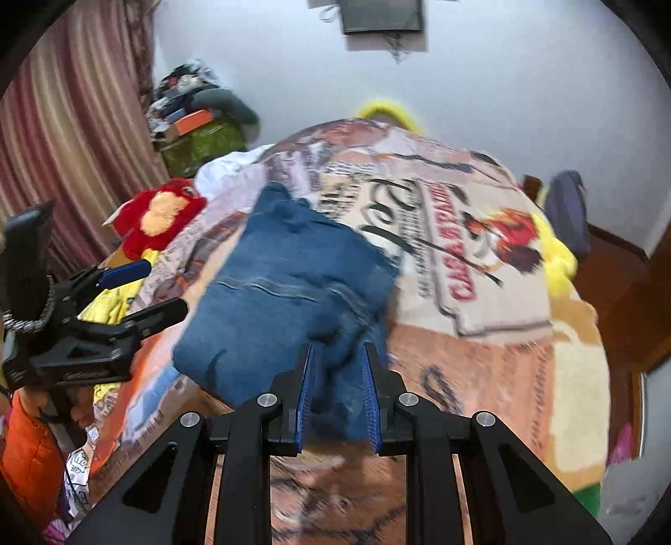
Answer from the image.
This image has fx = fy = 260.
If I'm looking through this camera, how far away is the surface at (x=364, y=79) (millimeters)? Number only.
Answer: 1063
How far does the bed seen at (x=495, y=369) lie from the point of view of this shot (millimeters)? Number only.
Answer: 240
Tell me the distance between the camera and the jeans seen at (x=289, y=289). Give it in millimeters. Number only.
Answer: 264
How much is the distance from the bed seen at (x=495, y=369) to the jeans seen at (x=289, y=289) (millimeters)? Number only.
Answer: 246
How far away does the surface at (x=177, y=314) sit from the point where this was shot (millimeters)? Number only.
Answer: 153
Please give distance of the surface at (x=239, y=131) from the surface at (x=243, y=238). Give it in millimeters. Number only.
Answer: 1633
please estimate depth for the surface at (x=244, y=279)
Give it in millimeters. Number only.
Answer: 294
